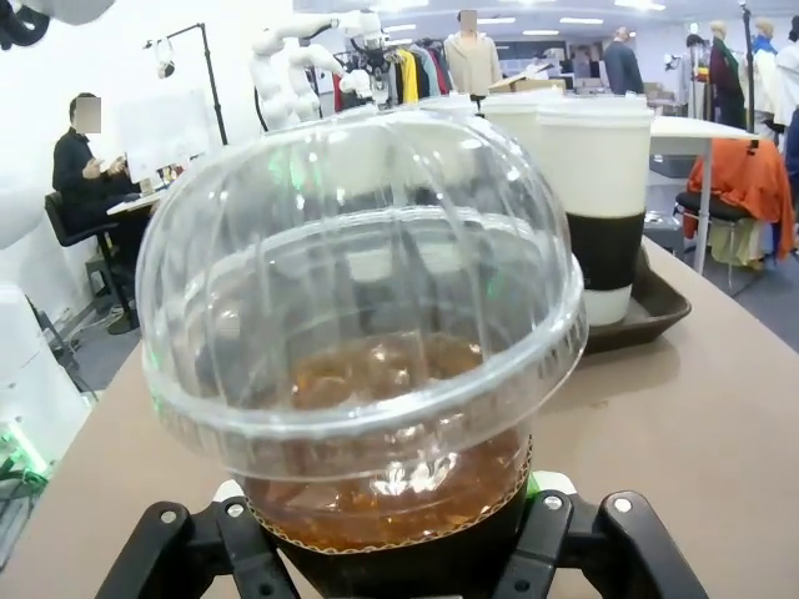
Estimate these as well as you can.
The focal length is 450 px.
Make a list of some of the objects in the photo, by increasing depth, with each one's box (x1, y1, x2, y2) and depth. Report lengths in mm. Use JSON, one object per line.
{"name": "white paper cup", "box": [536, 96, 654, 326], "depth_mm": 265}
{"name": "dark brown tray", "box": [586, 247, 692, 354], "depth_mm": 332}
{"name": "white paper cup", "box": [482, 86, 564, 161], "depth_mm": 372}
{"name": "white table", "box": [650, 116, 758, 273], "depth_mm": 1443}
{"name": "whiteboard", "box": [116, 89, 211, 182], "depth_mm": 1741}
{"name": "orange cloth", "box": [684, 140, 794, 260], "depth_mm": 1818}
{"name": "white table", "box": [106, 188, 167, 216], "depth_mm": 1821}
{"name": "black chair", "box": [677, 191, 753, 296], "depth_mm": 1900}
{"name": "black chair", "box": [45, 192, 139, 334], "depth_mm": 2087}
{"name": "mannequin", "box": [709, 21, 747, 130], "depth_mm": 2953}
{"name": "beige jacket", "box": [444, 32, 502, 96], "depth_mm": 3526}
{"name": "mannequin", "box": [678, 32, 709, 119], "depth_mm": 3574}
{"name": "mannequin", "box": [603, 27, 644, 95], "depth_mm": 4553}

